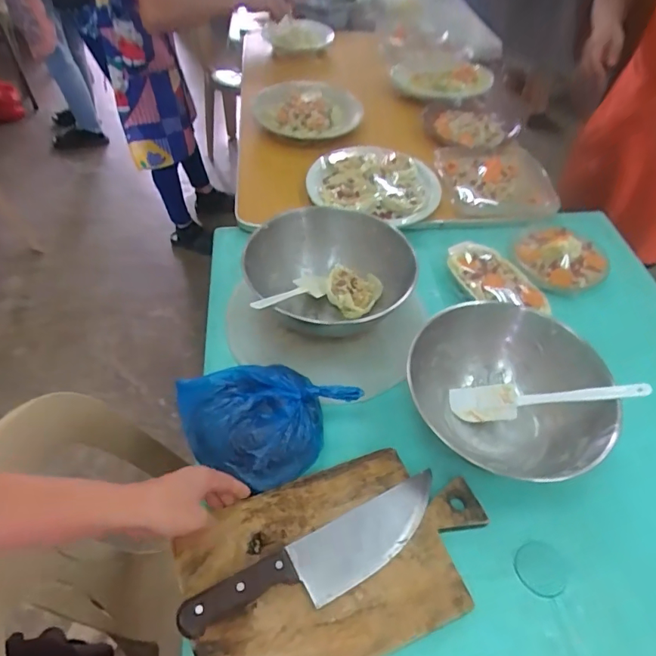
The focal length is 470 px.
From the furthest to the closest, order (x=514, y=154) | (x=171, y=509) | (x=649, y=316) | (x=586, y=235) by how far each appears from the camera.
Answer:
(x=514, y=154) > (x=586, y=235) > (x=649, y=316) > (x=171, y=509)

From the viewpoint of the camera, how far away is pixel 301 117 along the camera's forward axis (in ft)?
3.44

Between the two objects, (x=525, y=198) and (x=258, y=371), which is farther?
(x=525, y=198)

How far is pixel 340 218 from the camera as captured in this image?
2.374ft

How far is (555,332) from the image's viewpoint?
59.9 centimetres

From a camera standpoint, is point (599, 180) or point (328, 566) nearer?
point (328, 566)

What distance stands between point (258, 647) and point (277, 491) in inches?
5.86

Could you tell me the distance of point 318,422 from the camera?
562 mm

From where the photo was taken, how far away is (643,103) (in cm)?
112.7

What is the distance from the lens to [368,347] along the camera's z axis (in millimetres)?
693

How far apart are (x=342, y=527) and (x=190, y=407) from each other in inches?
8.83

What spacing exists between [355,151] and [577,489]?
71.2cm

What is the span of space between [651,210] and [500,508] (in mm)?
1084

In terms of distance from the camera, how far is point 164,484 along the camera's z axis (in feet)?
1.38

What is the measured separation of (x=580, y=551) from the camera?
1.715 ft

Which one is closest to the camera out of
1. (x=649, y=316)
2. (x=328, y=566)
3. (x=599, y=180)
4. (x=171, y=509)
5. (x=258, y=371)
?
(x=171, y=509)

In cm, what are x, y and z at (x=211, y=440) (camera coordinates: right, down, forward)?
(-13.2, 12.8, 53.0)

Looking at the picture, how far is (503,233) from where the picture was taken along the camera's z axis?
875 mm

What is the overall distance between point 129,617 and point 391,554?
1.616 ft

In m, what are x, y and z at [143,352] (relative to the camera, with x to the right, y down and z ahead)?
(-0.652, 0.087, 1.651)

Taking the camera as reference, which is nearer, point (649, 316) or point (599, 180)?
point (649, 316)

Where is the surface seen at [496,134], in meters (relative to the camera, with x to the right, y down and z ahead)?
(0.387, -0.442, 1.069)

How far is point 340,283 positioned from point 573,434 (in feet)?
1.21
